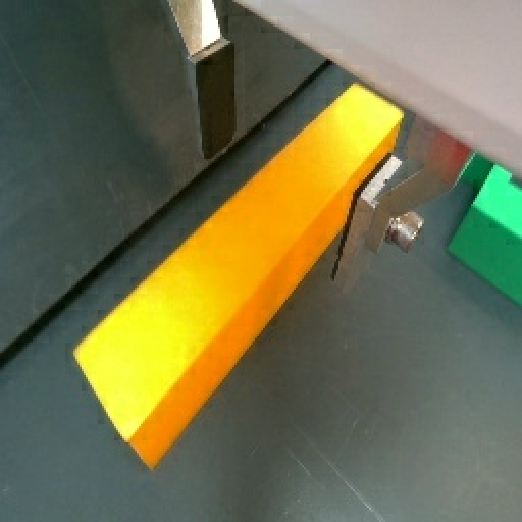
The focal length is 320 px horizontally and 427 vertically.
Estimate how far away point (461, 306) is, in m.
0.17
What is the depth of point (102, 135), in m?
0.17
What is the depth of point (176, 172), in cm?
20.0
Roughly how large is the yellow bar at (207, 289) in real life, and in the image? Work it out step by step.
Real size ≈ 19.6 cm
Opposite edges: (110, 414), (365, 90)
Size in the image = √((365 − 110)² + (414 − 90)²) = 412 px
